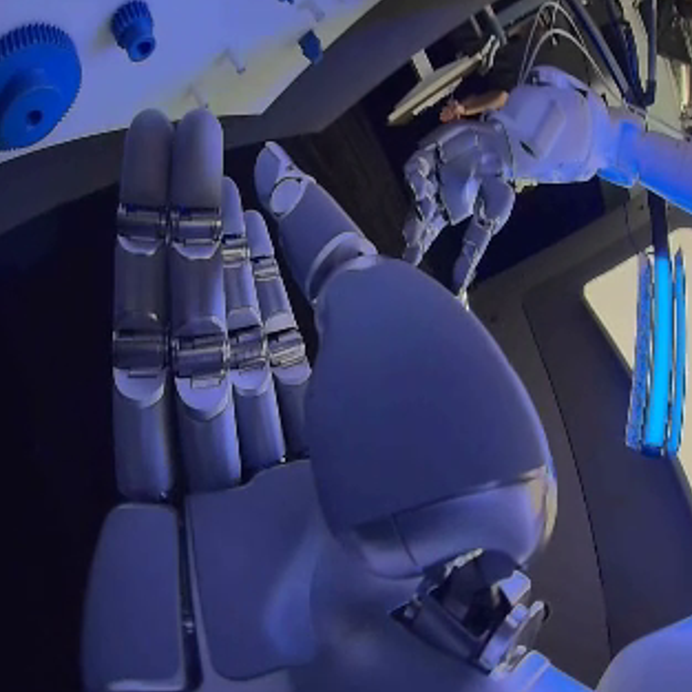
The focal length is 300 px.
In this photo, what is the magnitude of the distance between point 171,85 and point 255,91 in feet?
0.424

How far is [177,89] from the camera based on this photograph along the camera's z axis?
0.172 metres

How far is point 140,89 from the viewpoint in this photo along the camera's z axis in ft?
0.462

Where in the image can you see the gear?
[25,89]

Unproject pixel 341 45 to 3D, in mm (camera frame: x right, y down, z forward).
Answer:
(-3, -301, 294)

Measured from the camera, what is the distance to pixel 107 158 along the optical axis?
0.625 feet

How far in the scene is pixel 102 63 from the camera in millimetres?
98

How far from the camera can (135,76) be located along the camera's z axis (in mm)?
127

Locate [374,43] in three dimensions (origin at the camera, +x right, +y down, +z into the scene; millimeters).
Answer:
(47, -360, 347)

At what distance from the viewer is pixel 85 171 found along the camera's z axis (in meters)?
0.178

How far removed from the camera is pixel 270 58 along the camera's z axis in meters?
0.225

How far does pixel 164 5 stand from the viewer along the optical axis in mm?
96
